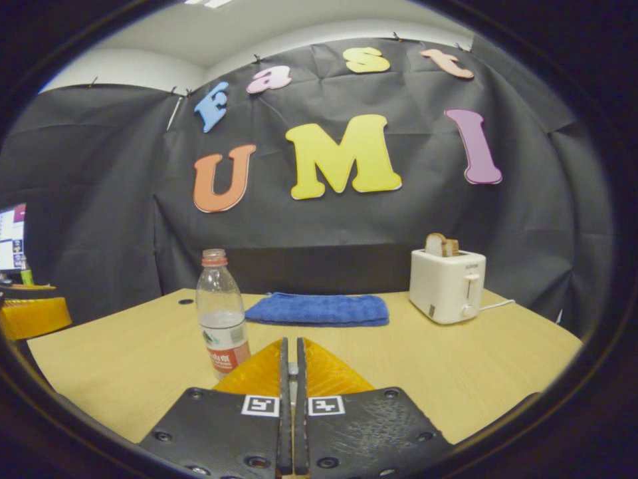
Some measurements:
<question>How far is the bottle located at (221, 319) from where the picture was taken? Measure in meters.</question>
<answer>0.207 meters.</answer>
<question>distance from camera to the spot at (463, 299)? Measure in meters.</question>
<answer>I'd say 0.365 meters.</answer>
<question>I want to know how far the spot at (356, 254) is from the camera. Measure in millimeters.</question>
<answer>Somewhere near 633 millimeters.</answer>
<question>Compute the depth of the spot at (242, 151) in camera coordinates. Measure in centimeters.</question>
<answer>Maybe 74.3 centimeters.</answer>
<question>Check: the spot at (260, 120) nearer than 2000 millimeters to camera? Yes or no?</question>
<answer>yes</answer>
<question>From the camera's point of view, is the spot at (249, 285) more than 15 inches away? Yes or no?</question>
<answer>yes</answer>
